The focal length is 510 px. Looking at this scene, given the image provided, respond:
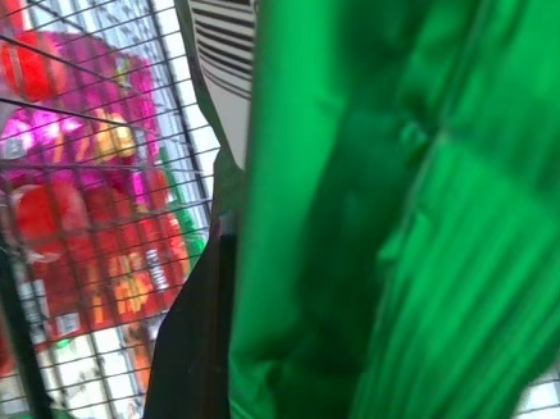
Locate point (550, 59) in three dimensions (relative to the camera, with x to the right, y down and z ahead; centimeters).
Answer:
(2.2, -1.2, 4.3)

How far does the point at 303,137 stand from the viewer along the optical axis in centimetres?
5.7

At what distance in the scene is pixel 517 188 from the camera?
0.159 ft

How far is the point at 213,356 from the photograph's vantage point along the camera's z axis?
0.064 m

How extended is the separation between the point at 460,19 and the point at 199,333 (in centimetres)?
4.8

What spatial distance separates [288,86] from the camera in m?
0.055

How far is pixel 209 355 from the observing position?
0.211ft

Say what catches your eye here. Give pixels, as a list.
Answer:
- crinkled foil (423, 201)

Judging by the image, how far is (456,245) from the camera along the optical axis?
0.054 meters

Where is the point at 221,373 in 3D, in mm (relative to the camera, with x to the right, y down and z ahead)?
(-7, 20, 63)

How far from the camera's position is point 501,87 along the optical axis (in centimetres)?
4.5

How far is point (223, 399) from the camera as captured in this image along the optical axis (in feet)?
0.200
